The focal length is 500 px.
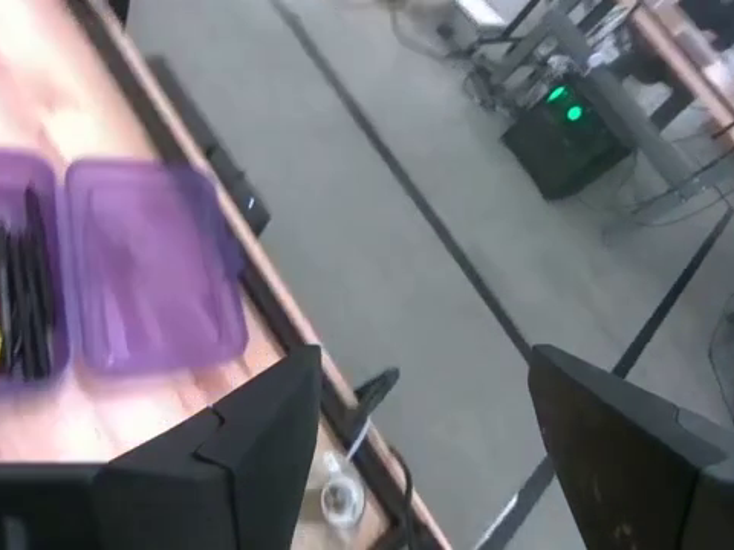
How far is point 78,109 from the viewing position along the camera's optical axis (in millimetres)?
537

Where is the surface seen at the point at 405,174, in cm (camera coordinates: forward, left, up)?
(215.9, -17.1, 43.3)

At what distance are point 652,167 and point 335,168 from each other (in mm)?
1853

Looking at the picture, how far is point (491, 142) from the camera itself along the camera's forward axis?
104.66 inches

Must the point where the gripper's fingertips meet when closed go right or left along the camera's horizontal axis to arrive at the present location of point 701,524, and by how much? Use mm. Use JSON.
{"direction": "right", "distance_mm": 26}

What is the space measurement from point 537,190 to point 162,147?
2423mm

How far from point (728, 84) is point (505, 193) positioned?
45.18 inches

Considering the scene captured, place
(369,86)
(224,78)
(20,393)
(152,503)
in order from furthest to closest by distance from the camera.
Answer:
(369,86), (224,78), (20,393), (152,503)

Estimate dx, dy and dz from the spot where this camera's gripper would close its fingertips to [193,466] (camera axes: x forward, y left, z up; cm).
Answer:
(-5.1, 3.4, -0.3)

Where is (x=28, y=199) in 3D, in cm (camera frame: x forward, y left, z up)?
(46.3, 31.0, 6.9)

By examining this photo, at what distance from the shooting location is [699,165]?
2494 millimetres

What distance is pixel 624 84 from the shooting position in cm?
242.5

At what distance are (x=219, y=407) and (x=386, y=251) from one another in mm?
1809

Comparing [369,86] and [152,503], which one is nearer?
[152,503]

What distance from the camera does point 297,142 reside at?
192.6cm

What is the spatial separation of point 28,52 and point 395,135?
1.837 m

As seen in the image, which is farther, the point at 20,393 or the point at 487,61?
the point at 487,61

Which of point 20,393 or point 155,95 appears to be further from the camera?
point 155,95

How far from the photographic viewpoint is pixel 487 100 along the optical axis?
2.835m

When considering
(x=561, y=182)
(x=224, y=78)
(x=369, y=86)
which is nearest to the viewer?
(x=224, y=78)

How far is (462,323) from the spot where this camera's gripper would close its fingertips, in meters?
1.830

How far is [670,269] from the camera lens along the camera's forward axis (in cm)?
303.1

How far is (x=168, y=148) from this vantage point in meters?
0.564

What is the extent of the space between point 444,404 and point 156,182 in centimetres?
135.5

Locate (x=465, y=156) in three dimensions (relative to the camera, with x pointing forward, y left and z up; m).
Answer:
(2.472, -0.493, 0.590)

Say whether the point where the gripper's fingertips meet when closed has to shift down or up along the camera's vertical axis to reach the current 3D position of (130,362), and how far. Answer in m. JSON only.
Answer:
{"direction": "down", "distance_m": 0.058}

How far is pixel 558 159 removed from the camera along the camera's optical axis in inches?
101.35
